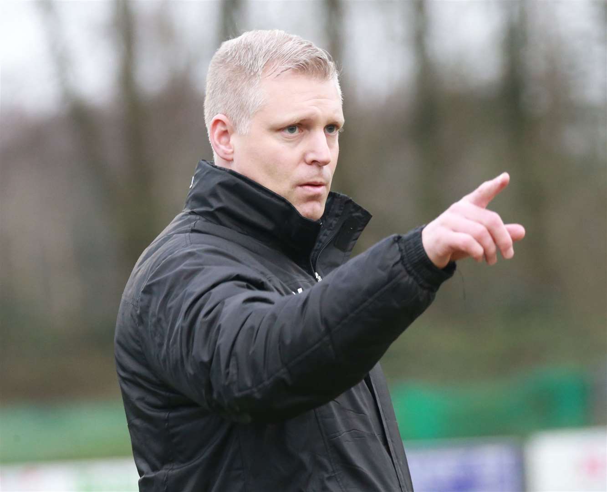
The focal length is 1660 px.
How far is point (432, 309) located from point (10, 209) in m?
7.43

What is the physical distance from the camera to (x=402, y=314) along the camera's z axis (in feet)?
9.26

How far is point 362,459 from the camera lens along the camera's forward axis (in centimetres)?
349

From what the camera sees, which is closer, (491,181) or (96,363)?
(491,181)

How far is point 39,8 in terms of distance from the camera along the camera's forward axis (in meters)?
25.7

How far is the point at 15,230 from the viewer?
28859 mm

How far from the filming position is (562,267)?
2787cm

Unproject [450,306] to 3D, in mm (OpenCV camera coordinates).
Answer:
(2470, 1024, 28016)

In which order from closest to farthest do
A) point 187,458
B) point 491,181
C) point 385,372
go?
point 491,181, point 187,458, point 385,372

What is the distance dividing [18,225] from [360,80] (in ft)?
22.0

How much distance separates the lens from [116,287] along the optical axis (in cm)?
2787

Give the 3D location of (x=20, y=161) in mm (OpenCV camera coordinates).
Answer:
(-4892, -1459, 28719)

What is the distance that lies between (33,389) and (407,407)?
956cm

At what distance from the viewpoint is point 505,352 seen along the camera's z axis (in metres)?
26.0

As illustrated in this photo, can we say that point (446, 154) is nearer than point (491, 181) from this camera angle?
No

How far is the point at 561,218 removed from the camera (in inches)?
1099

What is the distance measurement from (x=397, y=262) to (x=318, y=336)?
7.3 inches

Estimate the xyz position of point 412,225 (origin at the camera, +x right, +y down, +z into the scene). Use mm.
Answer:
(1761, -328, 26906)

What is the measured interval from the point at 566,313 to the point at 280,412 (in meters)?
24.9

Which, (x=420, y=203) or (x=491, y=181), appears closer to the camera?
(x=491, y=181)

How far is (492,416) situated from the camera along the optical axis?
68.8 ft

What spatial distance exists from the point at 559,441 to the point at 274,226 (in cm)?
861

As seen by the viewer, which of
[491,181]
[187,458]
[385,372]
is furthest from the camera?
[385,372]
